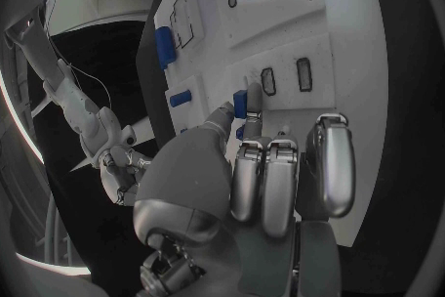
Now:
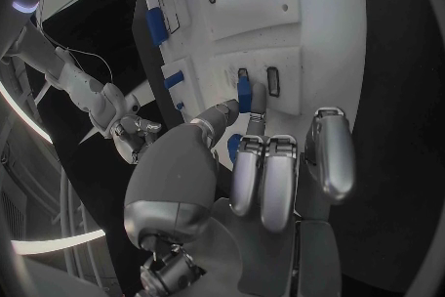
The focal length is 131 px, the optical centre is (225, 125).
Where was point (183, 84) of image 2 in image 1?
[191, 104]
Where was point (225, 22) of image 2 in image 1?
[247, 23]
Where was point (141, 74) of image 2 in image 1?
[141, 112]
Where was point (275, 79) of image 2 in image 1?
[306, 71]
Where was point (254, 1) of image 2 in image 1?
out of view
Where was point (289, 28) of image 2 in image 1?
[314, 19]
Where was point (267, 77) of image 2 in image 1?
[297, 71]
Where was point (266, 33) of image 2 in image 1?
[292, 28]
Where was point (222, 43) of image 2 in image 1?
[240, 49]
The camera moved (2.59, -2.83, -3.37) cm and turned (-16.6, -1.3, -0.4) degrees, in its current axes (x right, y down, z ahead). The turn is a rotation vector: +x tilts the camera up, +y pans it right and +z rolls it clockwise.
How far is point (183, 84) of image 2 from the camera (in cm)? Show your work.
Match in image 1: (191, 104)
Lens distortion: too large to triangulate
Depth ≈ 25.2 cm
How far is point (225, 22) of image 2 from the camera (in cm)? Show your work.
Match in image 1: (247, 23)
Lens distortion: too large to triangulate
Depth ≈ 12.5 cm
